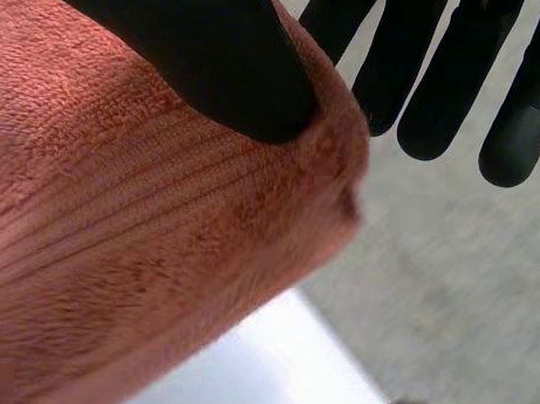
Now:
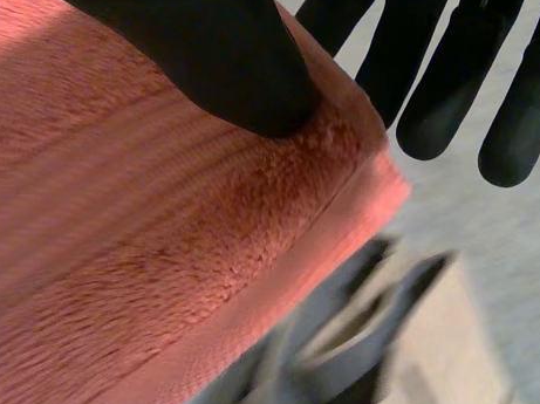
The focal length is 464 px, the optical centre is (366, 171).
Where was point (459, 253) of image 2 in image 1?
[477, 388]
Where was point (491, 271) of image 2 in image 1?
[512, 402]
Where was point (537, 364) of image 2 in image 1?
out of view
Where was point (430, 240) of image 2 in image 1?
[446, 380]
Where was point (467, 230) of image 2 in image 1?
[481, 363]
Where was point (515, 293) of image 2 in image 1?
out of view
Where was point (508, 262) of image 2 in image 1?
[527, 391]
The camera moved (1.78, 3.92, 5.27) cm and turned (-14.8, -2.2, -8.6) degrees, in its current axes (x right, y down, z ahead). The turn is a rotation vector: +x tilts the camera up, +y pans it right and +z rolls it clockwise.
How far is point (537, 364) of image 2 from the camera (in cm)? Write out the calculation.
Same point in image 1: out of view, so can't triangulate
Estimated depth: about 63.9 cm
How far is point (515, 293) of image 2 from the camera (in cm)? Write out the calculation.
Same point in image 1: out of view, so can't triangulate
Estimated depth: about 62.4 cm
